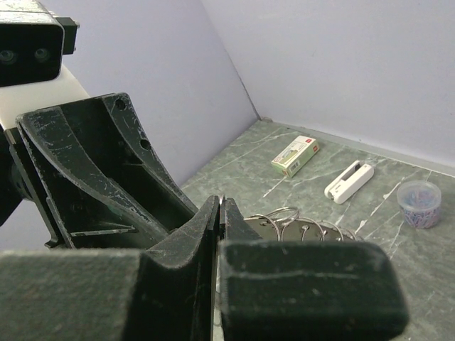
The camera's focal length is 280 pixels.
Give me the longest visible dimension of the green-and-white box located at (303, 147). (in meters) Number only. 0.114
